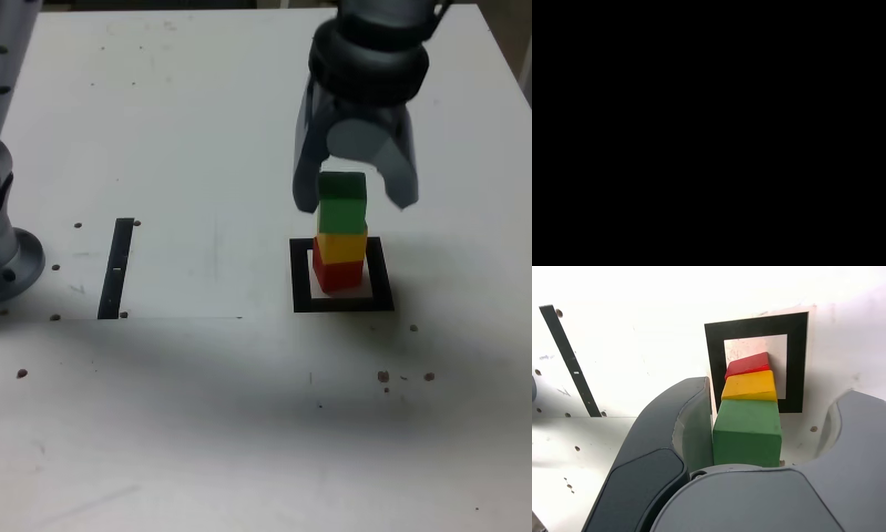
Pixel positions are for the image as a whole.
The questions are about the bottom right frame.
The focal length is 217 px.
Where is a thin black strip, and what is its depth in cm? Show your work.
Pixel: (570, 360)
Opposite edges: (545, 306), (597, 417)
Size in pixels = √((597 - 545)² + (417 - 306)²) = 123 px
Physical size ≈ 15.0 cm
Distance = focal length · physical size / size in pixels = 217 · 15.0 / 123 = 26.5 cm
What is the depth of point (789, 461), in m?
0.28
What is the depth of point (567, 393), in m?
0.30
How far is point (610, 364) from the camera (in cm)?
26.5
